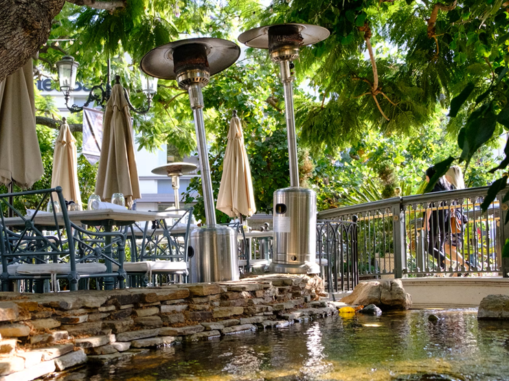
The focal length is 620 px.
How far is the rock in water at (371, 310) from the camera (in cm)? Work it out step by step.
Edges: (358, 310), (381, 313)
Real span ≈ 29.8 cm
Apparent span = √((381 − 358)² + (313 − 310)²) = 23 px
Distance = focal length × real span ÷ apparent span = 620 × 29.8 ÷ 23 = 803.3 cm
